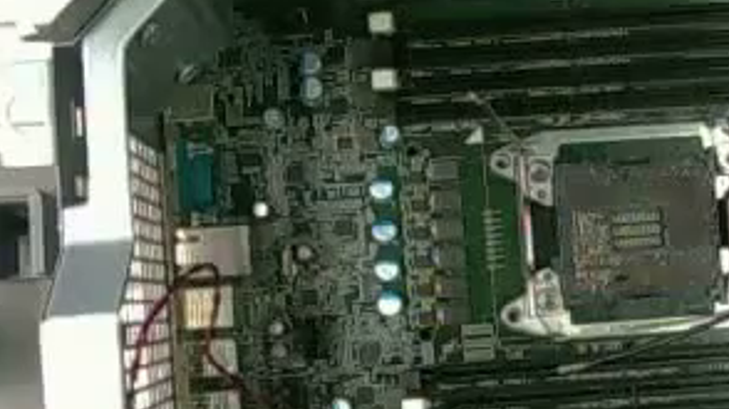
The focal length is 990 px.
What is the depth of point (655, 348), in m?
0.357
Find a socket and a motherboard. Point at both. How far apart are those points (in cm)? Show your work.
Socket: pixel (626, 216), depth ≈ 35.8 cm
Motherboard: pixel (340, 296), depth ≈ 35.7 cm
Offset across the image ≈ 10.7 cm
Depth offset = 35.8 − 35.7 = 0.1 cm
Total distance = √(offset across the image² + depth offset²) = √(10.7² + 0.1²) = 10.7 cm
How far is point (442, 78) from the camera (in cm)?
35.7
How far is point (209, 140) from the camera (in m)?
0.357
